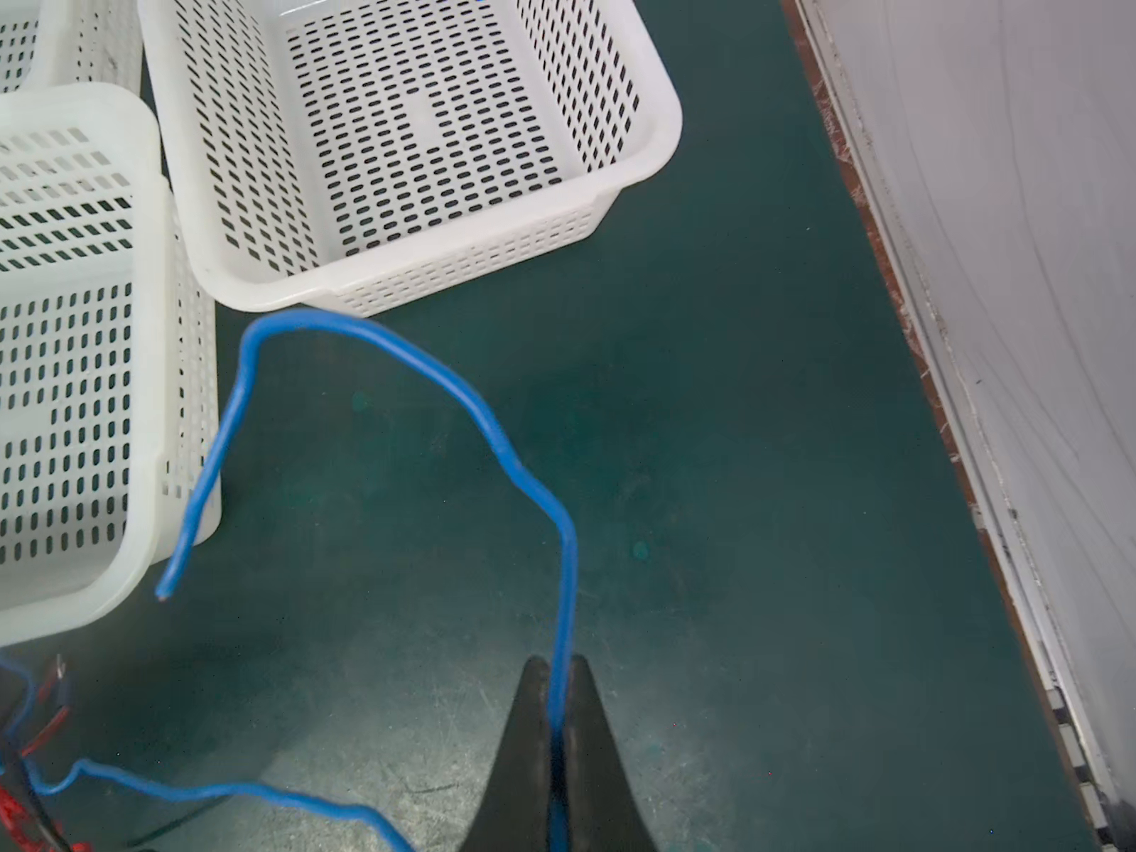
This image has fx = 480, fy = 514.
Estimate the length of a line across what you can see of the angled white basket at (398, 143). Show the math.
Real span ≈ 26.4 cm
Opposite edges: (168, 157), (669, 157)
Apparent span = 669 - 168 = 501 px
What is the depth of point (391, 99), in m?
0.386
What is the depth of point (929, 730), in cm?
27.7
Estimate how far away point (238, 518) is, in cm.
31.2
